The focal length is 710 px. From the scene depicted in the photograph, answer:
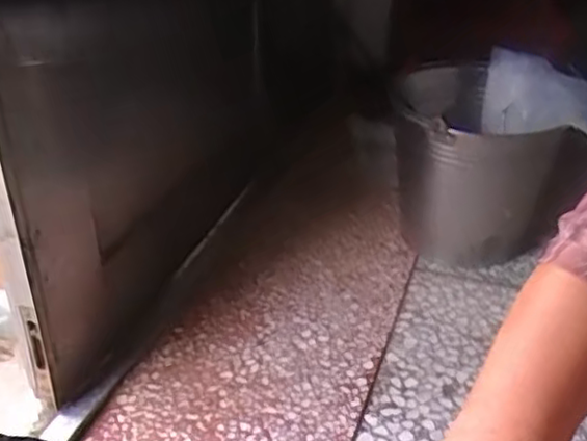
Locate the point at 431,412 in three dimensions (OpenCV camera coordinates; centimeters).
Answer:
(19.4, 26.9, 98.8)

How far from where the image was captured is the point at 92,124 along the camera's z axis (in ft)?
4.467

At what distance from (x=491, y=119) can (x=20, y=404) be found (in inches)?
35.43

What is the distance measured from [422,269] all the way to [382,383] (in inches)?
11.19

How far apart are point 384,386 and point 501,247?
0.365 meters

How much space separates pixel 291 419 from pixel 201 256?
502mm

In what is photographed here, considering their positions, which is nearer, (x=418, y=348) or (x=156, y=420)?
(x=156, y=420)

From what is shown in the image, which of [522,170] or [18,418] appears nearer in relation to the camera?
[18,418]

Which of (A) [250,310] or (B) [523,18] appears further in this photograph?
(B) [523,18]

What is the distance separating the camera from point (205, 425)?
0.966 metres

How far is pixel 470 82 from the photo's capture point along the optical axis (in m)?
1.348

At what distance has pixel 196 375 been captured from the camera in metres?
1.047

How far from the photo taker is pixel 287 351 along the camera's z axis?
108.9cm

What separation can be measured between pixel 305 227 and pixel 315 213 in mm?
35

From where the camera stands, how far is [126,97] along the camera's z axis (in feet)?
4.594

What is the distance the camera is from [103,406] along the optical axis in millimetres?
981

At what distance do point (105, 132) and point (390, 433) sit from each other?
81.5 cm

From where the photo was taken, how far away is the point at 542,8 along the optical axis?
1.666 meters

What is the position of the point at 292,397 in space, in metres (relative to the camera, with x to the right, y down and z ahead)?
(-0.001, 0.252, 1.007)

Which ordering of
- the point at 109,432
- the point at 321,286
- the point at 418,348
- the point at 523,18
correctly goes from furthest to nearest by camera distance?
the point at 523,18 > the point at 321,286 > the point at 418,348 > the point at 109,432

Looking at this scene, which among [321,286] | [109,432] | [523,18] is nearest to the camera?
[109,432]

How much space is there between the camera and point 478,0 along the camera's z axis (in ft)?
5.371

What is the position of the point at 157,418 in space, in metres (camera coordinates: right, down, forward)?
(-0.186, 0.270, 0.974)
